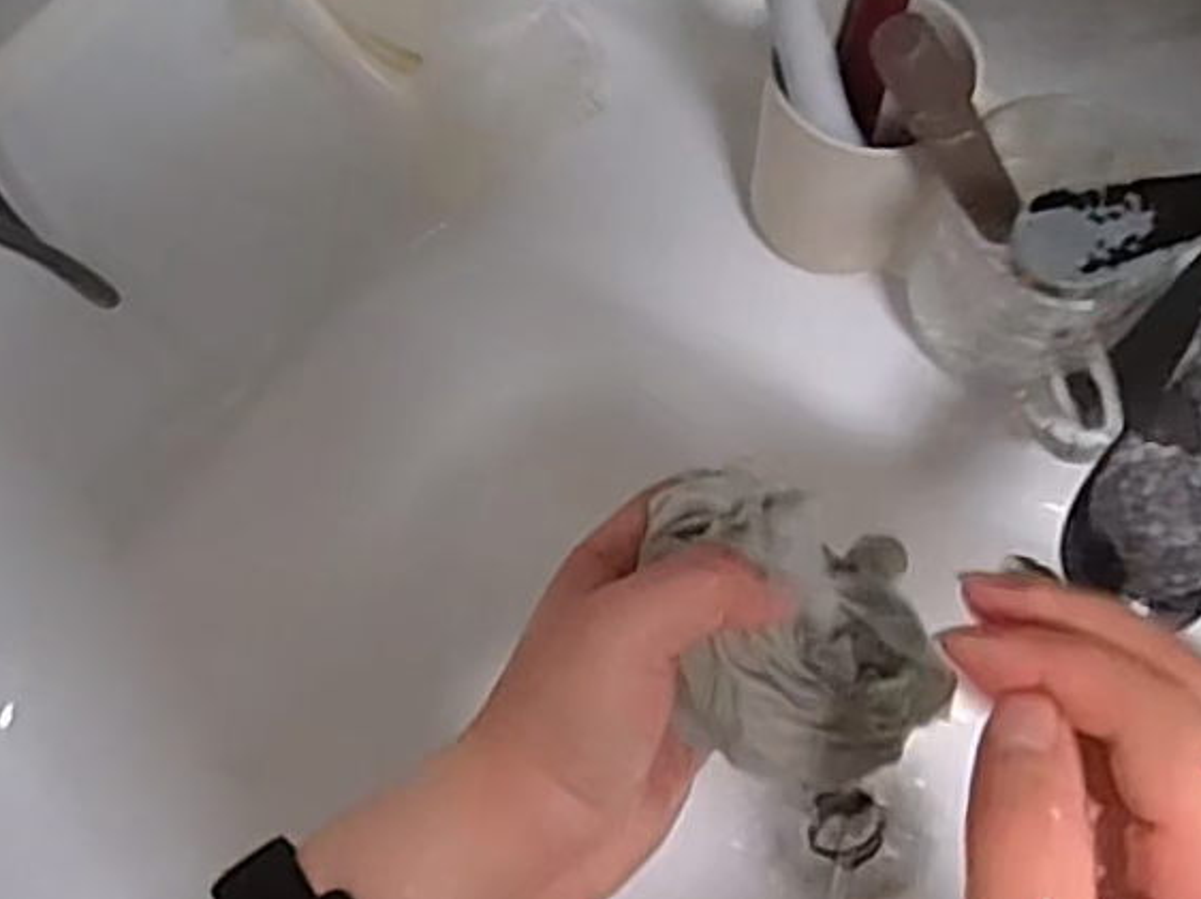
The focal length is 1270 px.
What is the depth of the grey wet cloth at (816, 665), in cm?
34.2
